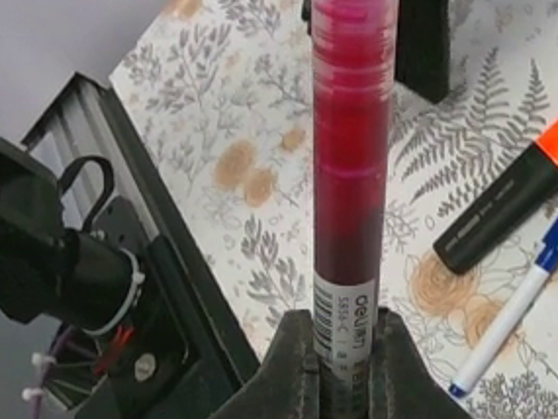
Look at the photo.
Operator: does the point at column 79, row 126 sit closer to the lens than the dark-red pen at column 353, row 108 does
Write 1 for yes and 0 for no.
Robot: 0
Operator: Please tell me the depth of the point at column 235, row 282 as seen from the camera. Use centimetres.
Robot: ~50 cm
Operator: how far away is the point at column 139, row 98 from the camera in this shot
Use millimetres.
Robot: ~697 mm
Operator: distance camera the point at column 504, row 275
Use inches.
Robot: ~14 in
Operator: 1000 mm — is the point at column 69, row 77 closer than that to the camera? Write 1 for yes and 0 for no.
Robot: 1
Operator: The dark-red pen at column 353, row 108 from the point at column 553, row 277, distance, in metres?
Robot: ~0.28 m
